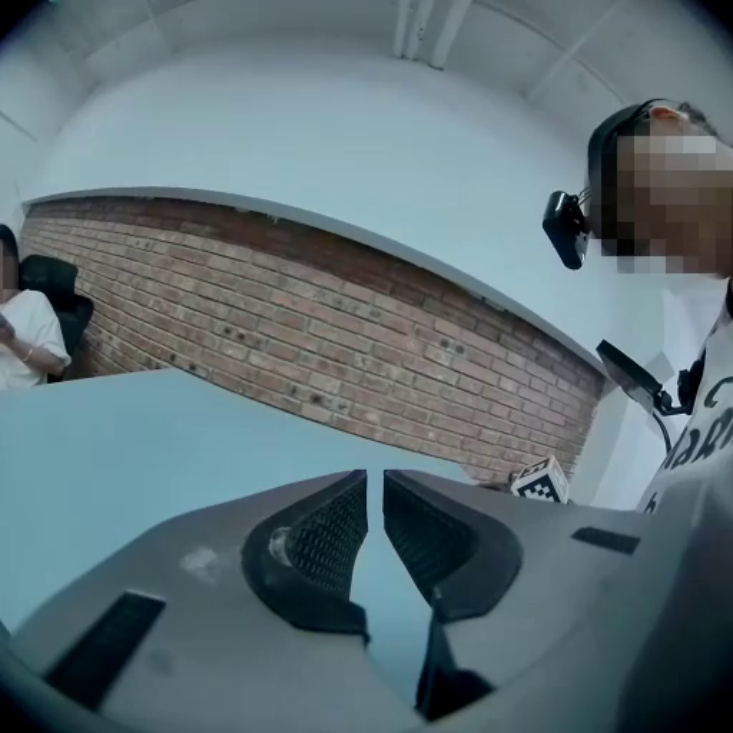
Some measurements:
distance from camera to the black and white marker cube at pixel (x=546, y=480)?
about 9.6 inches
